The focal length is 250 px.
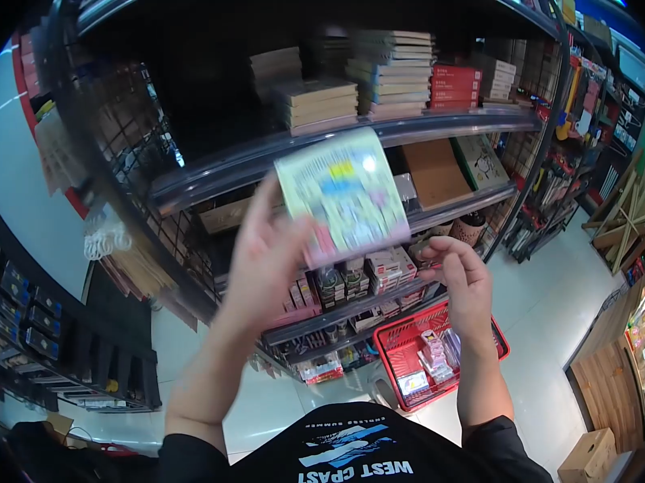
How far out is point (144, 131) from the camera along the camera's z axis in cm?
31.8

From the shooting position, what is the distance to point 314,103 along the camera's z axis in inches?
11.72

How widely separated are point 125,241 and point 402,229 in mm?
345

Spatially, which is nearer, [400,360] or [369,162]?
[369,162]

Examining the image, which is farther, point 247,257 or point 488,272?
point 488,272

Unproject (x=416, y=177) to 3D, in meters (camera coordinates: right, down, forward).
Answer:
(0.217, -0.149, 0.532)

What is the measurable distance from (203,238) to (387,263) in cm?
47.2

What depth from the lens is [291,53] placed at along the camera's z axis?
384 mm

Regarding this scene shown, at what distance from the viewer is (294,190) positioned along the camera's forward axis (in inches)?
9.21

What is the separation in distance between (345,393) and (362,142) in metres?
1.452

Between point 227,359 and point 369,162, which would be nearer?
point 369,162

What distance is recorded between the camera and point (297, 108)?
0.293 m

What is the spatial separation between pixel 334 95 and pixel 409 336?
970 millimetres

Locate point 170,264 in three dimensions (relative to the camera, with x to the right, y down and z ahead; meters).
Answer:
(-0.246, 0.036, 0.347)

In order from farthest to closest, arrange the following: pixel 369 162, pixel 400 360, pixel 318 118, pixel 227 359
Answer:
pixel 400 360 > pixel 318 118 > pixel 227 359 > pixel 369 162

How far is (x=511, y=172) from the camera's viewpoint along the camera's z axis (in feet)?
1.943

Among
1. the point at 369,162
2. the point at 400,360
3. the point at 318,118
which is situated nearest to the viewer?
the point at 369,162

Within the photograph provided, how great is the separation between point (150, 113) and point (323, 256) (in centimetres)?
44.1

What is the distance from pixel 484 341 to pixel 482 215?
700 mm

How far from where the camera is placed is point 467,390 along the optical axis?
278 mm

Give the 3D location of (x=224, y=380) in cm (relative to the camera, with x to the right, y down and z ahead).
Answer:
(-12.1, 16.9, 25.1)

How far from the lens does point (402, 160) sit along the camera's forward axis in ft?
1.732

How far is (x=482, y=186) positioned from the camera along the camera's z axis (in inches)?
22.43
